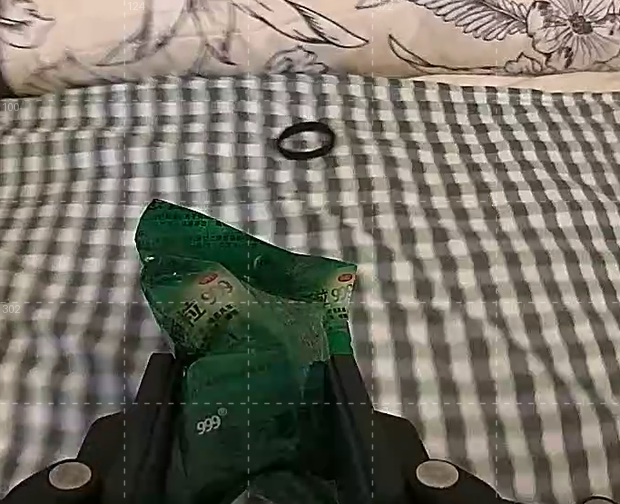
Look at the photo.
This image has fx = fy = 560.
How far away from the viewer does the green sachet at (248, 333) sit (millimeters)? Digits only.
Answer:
113
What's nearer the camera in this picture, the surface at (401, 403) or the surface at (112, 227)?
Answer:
surface at (401, 403)
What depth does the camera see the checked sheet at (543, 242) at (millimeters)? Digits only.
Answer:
307
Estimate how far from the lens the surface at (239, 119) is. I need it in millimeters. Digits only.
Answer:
366
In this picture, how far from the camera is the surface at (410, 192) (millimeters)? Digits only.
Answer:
335
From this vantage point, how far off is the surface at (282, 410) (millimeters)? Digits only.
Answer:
103
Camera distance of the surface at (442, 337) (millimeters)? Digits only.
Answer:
269
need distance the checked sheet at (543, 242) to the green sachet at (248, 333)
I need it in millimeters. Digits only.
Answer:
246
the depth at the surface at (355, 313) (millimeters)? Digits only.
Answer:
278
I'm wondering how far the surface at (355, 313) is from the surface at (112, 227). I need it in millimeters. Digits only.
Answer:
147
